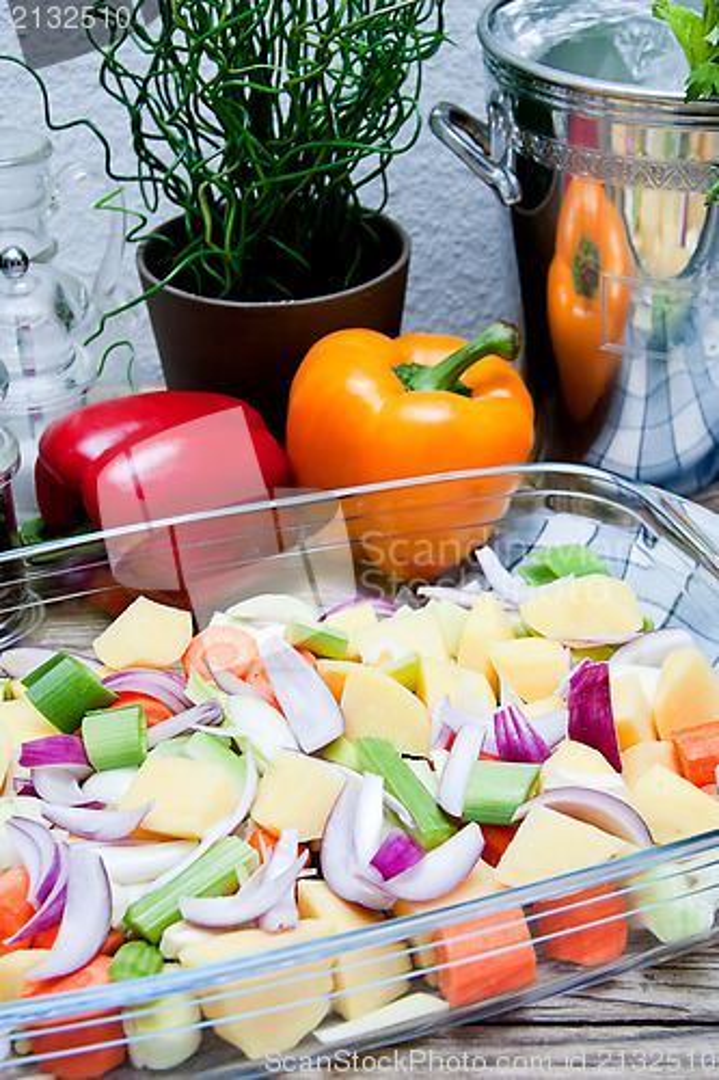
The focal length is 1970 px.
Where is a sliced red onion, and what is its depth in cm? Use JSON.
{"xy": [594, 813], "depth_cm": 58.8}
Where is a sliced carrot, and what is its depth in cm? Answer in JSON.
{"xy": [484, 957], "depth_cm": 55.5}
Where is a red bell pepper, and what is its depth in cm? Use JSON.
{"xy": [154, 459], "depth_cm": 75.4}
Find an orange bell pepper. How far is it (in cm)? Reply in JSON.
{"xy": [411, 437], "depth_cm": 76.3}
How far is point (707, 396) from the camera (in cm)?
78.6
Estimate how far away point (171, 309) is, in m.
0.805
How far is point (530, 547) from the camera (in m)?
0.729
